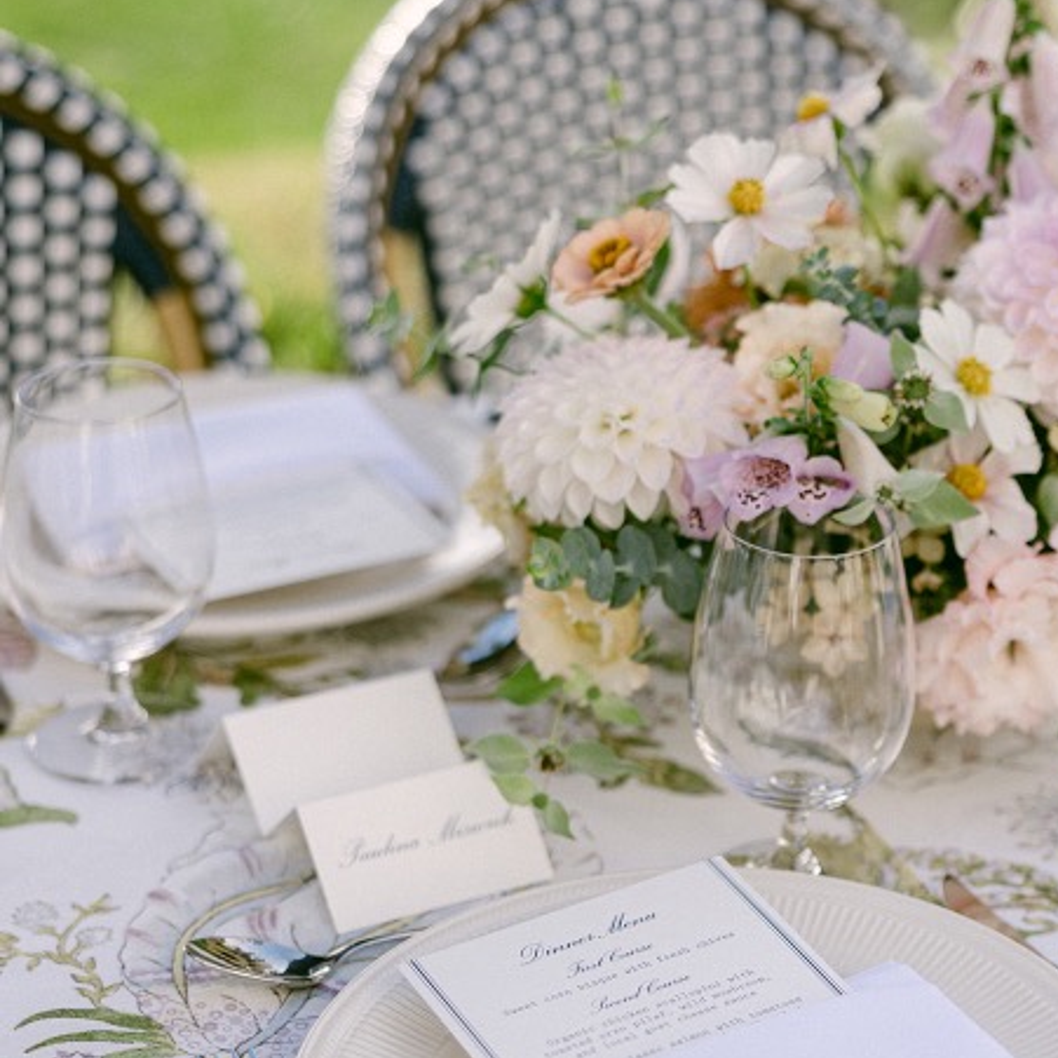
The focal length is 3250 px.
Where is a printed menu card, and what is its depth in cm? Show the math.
Pixel: (620, 979)
Opposite edges: (442, 1016), (803, 941)
Size in pixels = √((803 − 442)² + (1016 − 941)²) = 369 px
Real size ≈ 12.8 cm
Depth = focal length × real size ÷ size in pixels = 3250 × 12.8 ÷ 369 = 112.7 cm
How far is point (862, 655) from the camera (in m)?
1.172
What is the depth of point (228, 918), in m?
1.237
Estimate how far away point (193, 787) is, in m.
1.338
